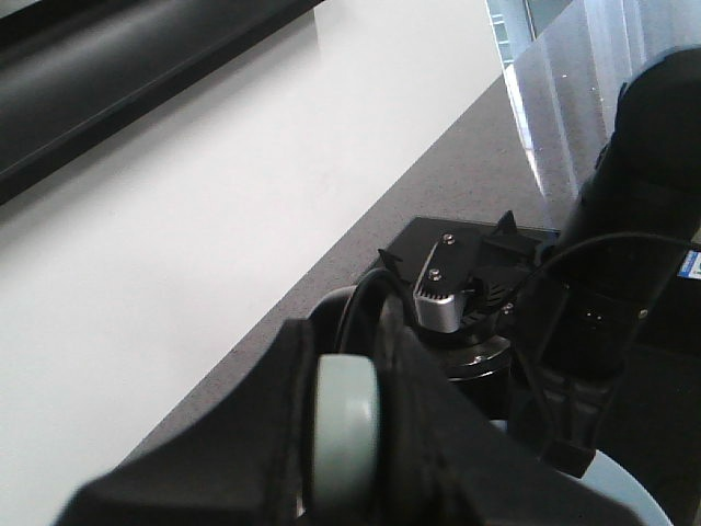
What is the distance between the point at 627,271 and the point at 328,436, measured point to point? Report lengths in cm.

22.0 cm.

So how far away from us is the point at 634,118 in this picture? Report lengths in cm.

23.4 cm.

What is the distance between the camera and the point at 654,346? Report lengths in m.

0.454 m.

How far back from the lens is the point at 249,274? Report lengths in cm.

69.5 cm.

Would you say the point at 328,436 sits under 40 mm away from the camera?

No.

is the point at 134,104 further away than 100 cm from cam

No.

